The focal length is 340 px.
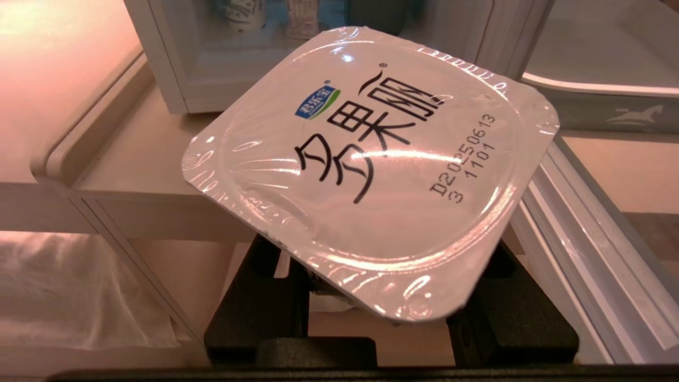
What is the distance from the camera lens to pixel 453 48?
0.416 m

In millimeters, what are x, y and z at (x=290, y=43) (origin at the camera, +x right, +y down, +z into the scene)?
(-64, -194, 449)

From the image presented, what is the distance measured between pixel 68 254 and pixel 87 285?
72mm

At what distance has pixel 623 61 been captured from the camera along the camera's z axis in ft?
1.826

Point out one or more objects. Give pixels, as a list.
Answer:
- sealed square cup [371,170]

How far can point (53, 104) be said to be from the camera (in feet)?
1.459

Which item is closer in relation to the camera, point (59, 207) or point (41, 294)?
point (59, 207)

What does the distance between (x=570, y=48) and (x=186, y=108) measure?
61.6 cm

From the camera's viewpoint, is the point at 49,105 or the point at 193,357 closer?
the point at 49,105

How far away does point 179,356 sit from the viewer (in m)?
0.799

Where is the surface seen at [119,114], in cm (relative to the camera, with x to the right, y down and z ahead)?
(-26.6, -9.6, 41.8)

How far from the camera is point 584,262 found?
0.763 feet

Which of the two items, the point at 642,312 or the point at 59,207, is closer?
the point at 642,312

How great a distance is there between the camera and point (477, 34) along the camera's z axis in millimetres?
358

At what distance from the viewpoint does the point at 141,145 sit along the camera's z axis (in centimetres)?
39.6

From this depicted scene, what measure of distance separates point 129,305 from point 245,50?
0.568 meters

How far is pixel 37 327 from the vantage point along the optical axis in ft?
2.422

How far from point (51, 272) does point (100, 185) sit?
0.497 meters
